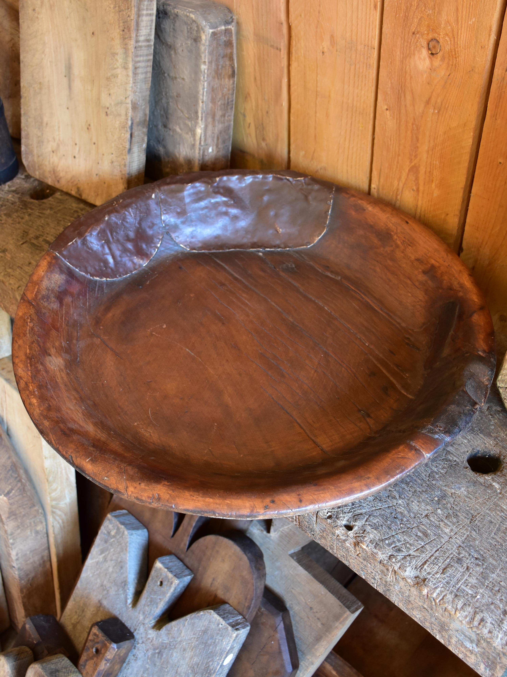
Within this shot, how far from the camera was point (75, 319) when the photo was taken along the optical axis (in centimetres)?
79

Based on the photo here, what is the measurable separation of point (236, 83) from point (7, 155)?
1.78ft

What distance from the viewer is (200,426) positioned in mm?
664

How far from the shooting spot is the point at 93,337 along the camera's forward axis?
30.6 inches

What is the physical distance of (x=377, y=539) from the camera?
641 mm

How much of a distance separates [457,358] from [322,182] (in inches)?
15.4

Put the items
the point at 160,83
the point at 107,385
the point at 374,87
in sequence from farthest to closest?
1. the point at 160,83
2. the point at 374,87
3. the point at 107,385

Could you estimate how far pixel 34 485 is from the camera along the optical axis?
1231 millimetres

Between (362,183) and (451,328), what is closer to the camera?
(451,328)

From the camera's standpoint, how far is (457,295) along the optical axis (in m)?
0.76

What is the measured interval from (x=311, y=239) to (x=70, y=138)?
1.89 feet

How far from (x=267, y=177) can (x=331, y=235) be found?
140 millimetres

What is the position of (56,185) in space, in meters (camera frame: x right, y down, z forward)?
(-0.43, -0.33, 1.26)

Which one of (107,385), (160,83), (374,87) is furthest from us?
(160,83)

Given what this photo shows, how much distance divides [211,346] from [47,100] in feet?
2.43

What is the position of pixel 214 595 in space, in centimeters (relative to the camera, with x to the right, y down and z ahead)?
(-6, 42, 96)

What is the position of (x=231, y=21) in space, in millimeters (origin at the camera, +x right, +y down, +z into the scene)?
(-37, -535, 987)

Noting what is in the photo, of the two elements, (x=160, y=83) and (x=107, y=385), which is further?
(x=160, y=83)

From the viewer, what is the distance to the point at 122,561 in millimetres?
1057

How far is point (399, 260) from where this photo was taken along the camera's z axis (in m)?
0.85

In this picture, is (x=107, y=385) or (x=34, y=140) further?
(x=34, y=140)

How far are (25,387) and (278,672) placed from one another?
2.01 ft

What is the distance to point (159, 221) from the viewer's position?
92 cm
